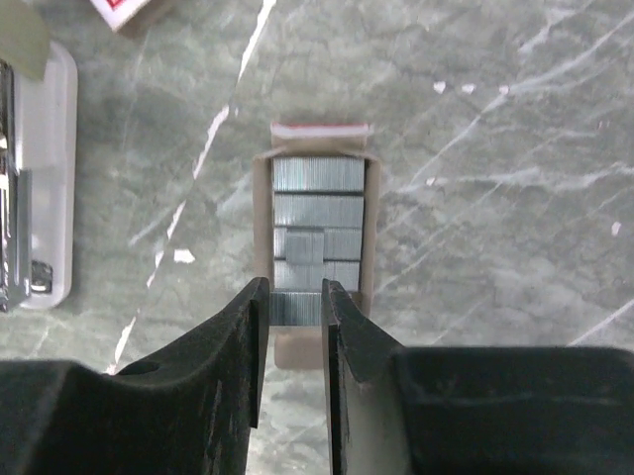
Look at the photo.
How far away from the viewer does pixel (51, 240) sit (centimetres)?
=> ~16.8 centimetres.
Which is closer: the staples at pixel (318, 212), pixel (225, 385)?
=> Pixel (225, 385).
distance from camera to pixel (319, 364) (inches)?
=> ~7.5 inches.
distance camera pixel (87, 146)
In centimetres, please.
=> ~16.7 centimetres.
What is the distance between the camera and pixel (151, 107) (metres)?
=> ~0.163 metres.
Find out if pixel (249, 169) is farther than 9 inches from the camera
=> Nope.
